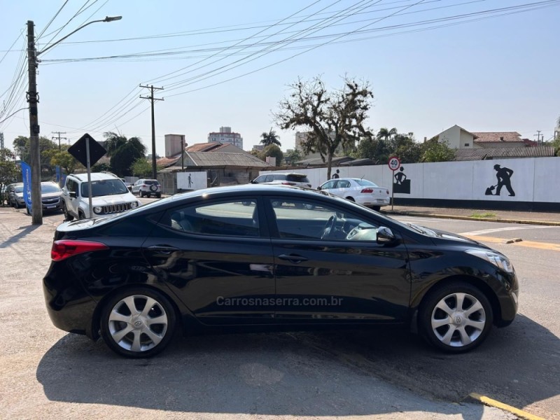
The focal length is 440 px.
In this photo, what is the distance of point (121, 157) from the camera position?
6550cm

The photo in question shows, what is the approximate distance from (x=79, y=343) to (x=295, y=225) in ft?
8.22

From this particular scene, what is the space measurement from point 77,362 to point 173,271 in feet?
4.00

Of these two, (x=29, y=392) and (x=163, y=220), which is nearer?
(x=29, y=392)

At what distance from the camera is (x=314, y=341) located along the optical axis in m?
4.48

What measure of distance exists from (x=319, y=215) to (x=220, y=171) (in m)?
46.4

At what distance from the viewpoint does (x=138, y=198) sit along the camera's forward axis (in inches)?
1476

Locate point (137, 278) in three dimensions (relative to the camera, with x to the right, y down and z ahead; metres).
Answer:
(-1.28, 0.62, 3.96)

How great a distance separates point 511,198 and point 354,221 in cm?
1832

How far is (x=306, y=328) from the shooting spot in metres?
4.09

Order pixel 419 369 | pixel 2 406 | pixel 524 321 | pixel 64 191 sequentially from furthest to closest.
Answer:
pixel 64 191, pixel 524 321, pixel 419 369, pixel 2 406

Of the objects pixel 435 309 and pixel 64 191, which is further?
pixel 64 191

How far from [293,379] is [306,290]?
78cm

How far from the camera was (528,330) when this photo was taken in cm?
473

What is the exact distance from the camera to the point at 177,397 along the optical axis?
3.35m

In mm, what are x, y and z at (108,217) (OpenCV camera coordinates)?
(-1769, 76, 4543)

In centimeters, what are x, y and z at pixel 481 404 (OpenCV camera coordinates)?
(148, 143, 323)

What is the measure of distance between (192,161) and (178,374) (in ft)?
180

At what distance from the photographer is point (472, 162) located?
70.4ft

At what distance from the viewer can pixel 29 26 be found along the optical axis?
16906 millimetres

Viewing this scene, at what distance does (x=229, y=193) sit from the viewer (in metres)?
4.25

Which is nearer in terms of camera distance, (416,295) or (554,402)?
(554,402)

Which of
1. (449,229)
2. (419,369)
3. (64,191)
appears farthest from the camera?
(64,191)
